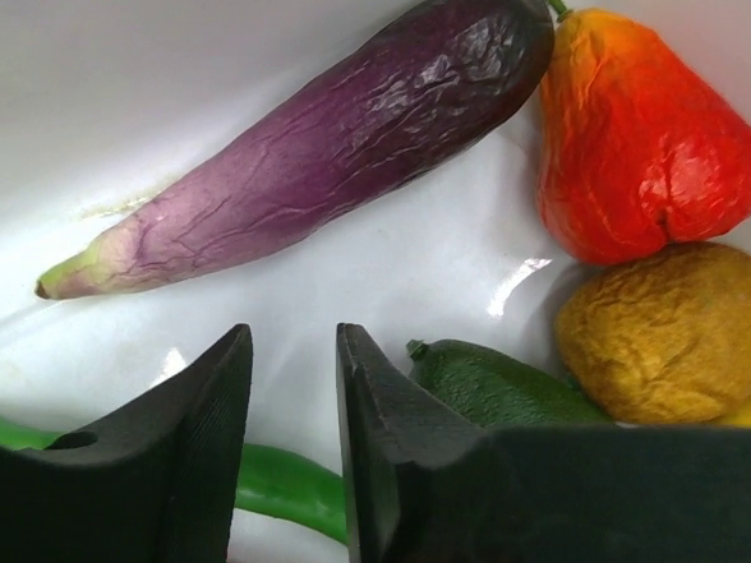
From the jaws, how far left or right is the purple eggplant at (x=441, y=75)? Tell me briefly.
4.1 cm right.
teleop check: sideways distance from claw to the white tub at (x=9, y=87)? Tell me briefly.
9.1 cm left, approximately.
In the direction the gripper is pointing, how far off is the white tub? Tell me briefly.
Approx. 7.5 cm.
